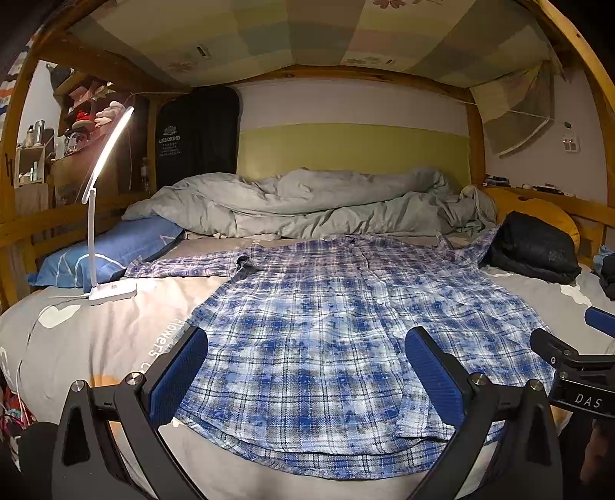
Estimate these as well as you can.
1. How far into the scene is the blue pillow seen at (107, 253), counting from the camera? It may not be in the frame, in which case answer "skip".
0.469 m
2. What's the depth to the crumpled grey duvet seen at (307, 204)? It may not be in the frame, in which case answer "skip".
0.883 m
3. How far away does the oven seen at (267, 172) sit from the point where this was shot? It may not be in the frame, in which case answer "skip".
skip
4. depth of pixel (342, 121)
1.133 m
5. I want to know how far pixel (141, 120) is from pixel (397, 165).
1.562 m
